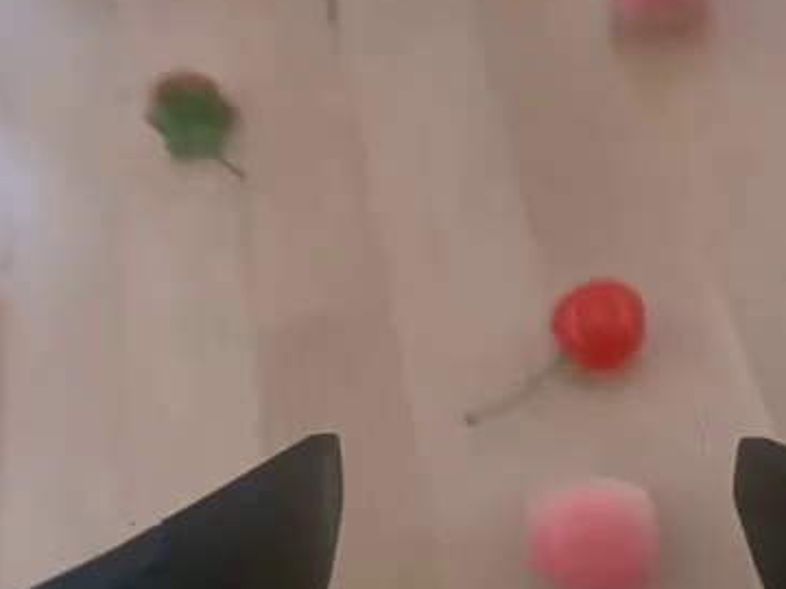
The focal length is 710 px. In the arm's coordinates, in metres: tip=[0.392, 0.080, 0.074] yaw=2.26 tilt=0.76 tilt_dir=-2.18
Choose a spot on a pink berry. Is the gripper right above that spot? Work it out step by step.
Pink berry: pixel (594, 533)
Spot straight below the gripper: (598, 532)
Offset right in the image ≈ 0.000 m
Offset up in the image ≈ 0.000 m
Image right, in the arm's axes = (cos(yaw), sin(yaw)) = (cos(2.26), sin(2.26)) = (-0.636, 0.772)
Image up, in the arm's axes = (-sin(yaw), cos(yaw)) = (-0.772, -0.636)
Move = offset right × image right + offset up × image up = 0.000 × (-0.636, 0.772) + 0.000 × (-0.772, -0.636) = (0.000, 0.000) m
New position = tip + move = (0.392, 0.080) + (0.000, 0.000) = (0.392, 0.080) m
Distance to move = √(0.000² + 0.000²) = 0.000 m
Lined up (within 0.02 m)? 0.000 < 0.02, so yes
